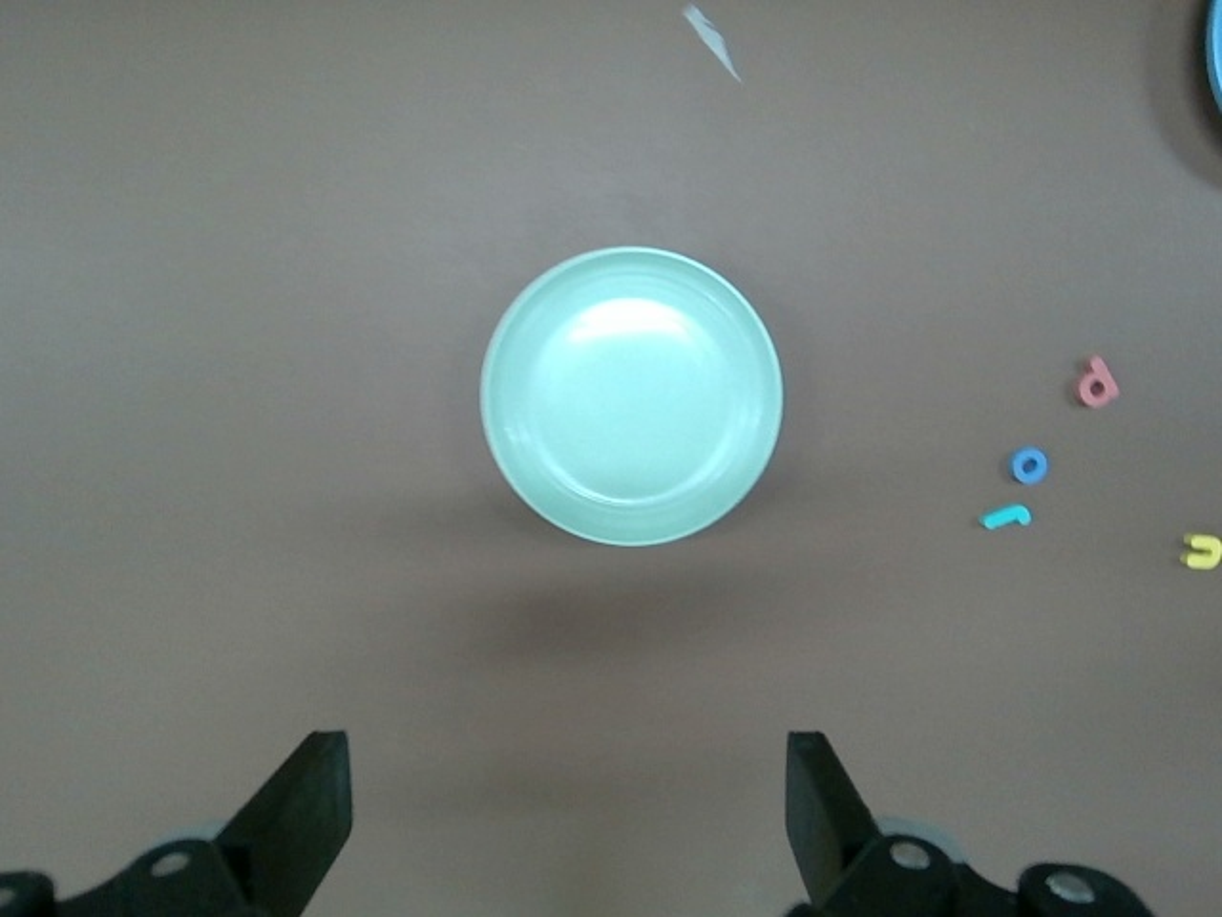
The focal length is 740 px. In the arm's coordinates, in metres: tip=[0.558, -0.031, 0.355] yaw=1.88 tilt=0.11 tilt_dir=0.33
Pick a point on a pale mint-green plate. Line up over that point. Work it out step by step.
Pale mint-green plate: at (631, 386)
Where the gripper would land: (600, 458)
Gap right in the image ≈ 0.022 m
Gap up in the image ≈ 0.049 m
Image right, in the arm's axes = (cos(yaw), sin(yaw)) = (cos(1.88), sin(1.88)) = (-0.304, 0.953)
Image up, in the arm's axes = (-sin(yaw), cos(yaw)) = (-0.953, -0.304)
Move = gap right * image right + gap up * image up = 0.022 * (-0.304, 0.953) + 0.049 * (-0.953, -0.304) = (-0.053, 0.006) m
Target = tip + move = (0.558, -0.031) + (-0.053, 0.006) = (0.505, -0.025) m
Length of the move = sqrt((-0.053)^2 + 0.006^2) = 0.053 m
Lined up before the move (within 0.02 m)? 0.053 >= 0.02, so no
